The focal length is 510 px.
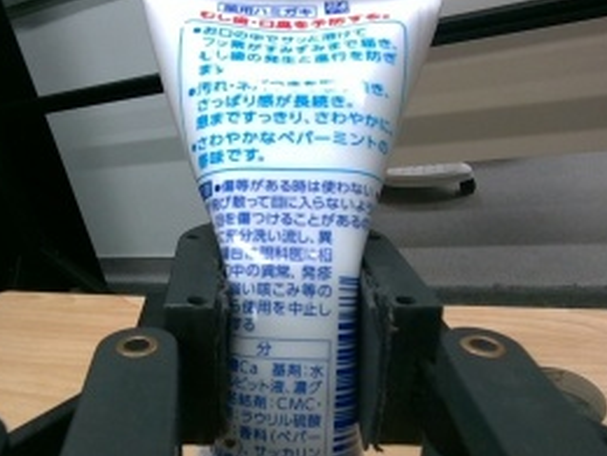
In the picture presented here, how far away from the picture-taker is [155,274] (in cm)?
162.3

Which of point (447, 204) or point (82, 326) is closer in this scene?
point (82, 326)

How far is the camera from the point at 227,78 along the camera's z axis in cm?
8.8

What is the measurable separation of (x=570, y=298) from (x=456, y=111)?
49.3cm

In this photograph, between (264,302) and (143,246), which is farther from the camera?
(143,246)

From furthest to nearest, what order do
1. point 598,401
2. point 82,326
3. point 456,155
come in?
point 456,155, point 82,326, point 598,401

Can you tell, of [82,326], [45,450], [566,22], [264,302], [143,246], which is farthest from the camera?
[143,246]

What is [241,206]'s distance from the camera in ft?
0.278

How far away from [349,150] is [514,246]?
4.771ft

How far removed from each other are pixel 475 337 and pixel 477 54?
3.866 feet

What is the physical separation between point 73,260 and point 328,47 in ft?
4.877

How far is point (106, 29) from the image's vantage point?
48.28 inches

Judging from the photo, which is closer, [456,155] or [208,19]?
[208,19]

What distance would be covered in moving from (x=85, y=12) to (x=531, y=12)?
3.265ft

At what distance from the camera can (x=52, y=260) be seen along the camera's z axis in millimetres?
1359

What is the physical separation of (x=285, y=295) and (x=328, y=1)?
53 millimetres

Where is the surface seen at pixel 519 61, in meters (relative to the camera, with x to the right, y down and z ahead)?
(0.443, -0.345, 1.128)

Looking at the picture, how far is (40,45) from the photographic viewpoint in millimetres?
1288

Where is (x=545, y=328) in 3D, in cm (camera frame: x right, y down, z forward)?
(15.9, 6.7, 36.0)

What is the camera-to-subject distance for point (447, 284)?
4.400 feet

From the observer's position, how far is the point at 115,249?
5.405 ft

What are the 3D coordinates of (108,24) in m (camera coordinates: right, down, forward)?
(-0.489, -0.510, 1.219)

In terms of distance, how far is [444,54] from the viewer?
45.43 inches
